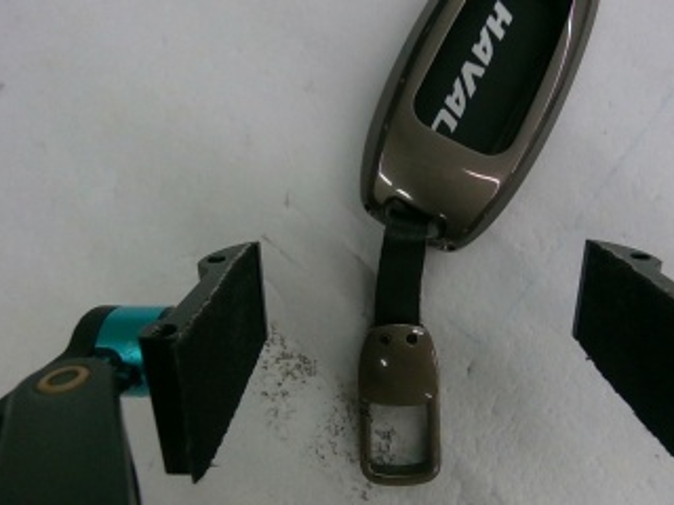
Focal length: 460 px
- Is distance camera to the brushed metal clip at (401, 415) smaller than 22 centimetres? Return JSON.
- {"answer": true}
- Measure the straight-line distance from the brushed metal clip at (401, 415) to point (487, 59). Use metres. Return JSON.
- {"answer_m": 0.091}
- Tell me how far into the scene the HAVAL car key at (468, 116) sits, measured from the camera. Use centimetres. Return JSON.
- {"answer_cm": 10.3}
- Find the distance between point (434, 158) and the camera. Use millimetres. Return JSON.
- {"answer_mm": 101}
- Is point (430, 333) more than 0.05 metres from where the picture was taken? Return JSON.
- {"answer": true}
